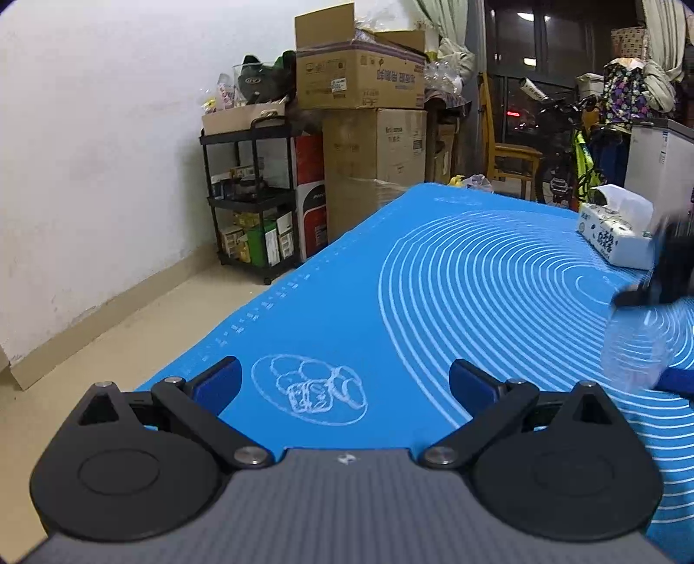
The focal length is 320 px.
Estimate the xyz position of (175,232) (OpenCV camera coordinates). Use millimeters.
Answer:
(-660, -196, 1098)

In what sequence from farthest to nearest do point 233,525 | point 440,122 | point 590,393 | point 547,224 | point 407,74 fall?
point 440,122 > point 407,74 > point 547,224 > point 590,393 > point 233,525

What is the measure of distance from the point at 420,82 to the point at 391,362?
1.223 metres

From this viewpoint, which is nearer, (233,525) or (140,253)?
(233,525)

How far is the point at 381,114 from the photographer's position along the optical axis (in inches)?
36.76

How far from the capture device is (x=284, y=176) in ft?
3.676

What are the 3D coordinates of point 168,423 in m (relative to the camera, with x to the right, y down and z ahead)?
(-0.054, 0.042, 0.080)

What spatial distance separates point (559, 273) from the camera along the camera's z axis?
31.7cm

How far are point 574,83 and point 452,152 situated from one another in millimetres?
1820

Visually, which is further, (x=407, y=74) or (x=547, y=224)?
(x=407, y=74)

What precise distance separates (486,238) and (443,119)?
1352 millimetres

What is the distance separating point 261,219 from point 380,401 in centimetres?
96.5

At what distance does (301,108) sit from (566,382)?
1.081m

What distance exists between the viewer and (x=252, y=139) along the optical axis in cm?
90.0

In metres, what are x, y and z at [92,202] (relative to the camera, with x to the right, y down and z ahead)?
(-0.829, -0.261, 0.778)

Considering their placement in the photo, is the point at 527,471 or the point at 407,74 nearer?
the point at 527,471

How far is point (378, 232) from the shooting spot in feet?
1.370

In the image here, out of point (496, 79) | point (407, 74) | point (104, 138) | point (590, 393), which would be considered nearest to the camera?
point (590, 393)

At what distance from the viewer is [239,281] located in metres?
1.189

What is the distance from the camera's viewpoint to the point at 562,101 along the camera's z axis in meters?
1.056

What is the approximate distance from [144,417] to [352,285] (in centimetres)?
23.6

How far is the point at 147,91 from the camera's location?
796 millimetres

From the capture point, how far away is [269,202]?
3.507 feet
